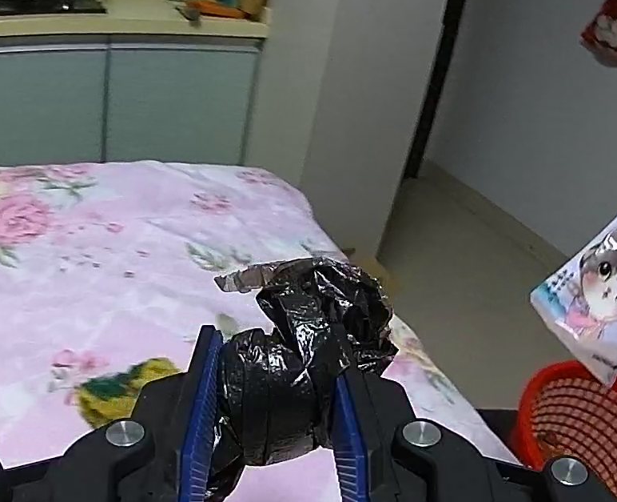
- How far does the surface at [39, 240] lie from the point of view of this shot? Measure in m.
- Estimated at 0.390 m.
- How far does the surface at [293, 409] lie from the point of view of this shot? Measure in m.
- Estimated at 0.106 m.
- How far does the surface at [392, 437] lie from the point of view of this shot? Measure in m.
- Estimated at 0.080 m.
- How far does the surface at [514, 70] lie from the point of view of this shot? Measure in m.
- Estimated at 2.069 m.
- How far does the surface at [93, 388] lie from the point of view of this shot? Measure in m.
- Estimated at 0.257 m.
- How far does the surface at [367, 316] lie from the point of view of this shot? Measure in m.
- Estimated at 0.132 m.
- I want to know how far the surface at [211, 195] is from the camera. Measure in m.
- Looks like 0.534 m.
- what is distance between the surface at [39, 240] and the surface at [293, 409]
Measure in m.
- The distance is about 0.370 m.
